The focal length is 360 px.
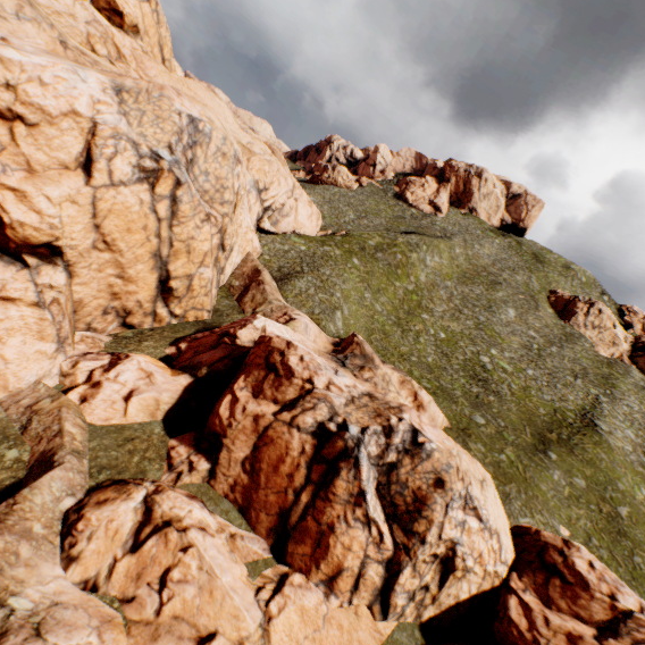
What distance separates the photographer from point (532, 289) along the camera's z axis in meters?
70.2

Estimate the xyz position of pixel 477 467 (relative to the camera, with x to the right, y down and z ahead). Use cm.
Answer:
(853, 800, 2001)

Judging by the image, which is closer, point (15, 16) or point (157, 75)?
point (15, 16)

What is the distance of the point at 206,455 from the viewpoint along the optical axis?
18.4 m

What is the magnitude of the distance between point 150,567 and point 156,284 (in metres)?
17.8

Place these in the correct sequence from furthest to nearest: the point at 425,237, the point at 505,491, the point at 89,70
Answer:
the point at 425,237, the point at 505,491, the point at 89,70

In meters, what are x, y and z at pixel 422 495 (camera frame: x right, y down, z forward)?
(4.68, 8.09, 16.83)

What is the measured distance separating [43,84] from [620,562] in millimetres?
43522

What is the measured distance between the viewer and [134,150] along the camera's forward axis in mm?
21043

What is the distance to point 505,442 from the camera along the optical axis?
3164cm

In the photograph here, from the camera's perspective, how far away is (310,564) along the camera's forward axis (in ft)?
50.3

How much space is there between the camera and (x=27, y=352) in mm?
18325

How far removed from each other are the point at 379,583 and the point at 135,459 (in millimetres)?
12614

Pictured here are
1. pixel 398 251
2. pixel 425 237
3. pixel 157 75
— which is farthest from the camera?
pixel 425 237

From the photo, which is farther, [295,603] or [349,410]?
[349,410]

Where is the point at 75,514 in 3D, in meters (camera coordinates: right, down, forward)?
(-9.51, 7.41, 13.51)

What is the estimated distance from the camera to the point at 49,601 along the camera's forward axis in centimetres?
1118

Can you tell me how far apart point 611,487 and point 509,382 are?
538 inches

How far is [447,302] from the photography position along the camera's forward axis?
53.8 metres

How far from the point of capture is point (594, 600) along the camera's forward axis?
52.6 ft

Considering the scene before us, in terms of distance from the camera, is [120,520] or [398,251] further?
[398,251]

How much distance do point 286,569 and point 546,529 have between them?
19348mm

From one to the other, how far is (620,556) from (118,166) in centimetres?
4036
